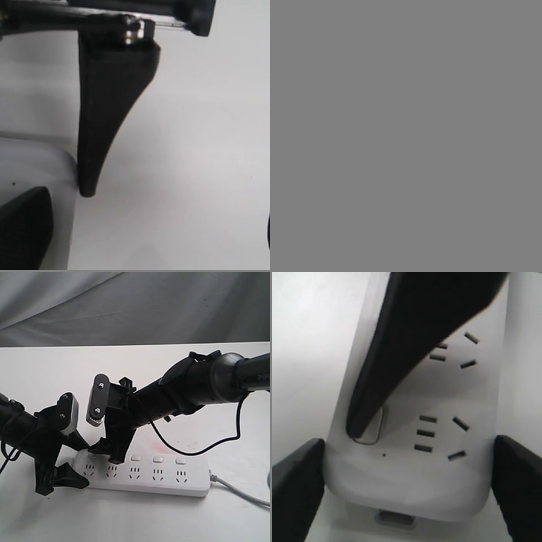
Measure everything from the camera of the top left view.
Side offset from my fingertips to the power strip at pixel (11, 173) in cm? 6.2 cm left.
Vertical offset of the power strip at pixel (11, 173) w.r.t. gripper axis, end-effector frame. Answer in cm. 1.4 cm up.
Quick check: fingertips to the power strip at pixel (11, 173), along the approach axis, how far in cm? 1.9 cm.
